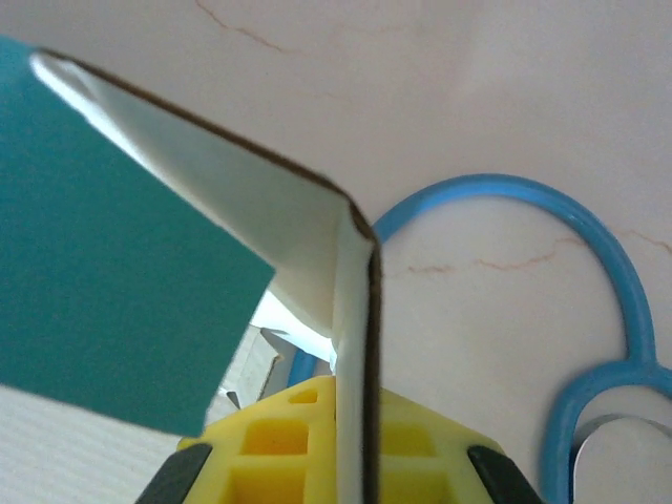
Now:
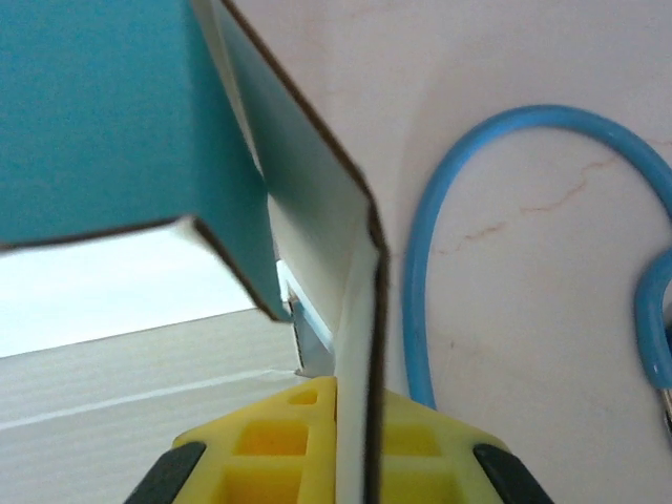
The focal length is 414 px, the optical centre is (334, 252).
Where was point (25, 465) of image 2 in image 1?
out of view
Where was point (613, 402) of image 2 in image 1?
hidden
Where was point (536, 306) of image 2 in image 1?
[454, 357]
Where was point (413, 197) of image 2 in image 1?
[372, 214]
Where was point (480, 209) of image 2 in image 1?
[434, 246]
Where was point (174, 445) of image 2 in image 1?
on the gripper
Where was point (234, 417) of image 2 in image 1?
on the gripper
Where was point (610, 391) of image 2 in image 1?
hidden
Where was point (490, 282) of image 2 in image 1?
[416, 319]
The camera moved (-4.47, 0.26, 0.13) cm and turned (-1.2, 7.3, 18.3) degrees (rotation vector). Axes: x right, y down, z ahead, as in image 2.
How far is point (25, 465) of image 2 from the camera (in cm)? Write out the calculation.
In image 1: out of view, so can't triangulate
Depth ≈ 14.1 cm
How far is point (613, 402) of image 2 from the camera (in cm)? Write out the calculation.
In image 1: hidden, so can't triangulate
Depth ≈ 15.7 cm
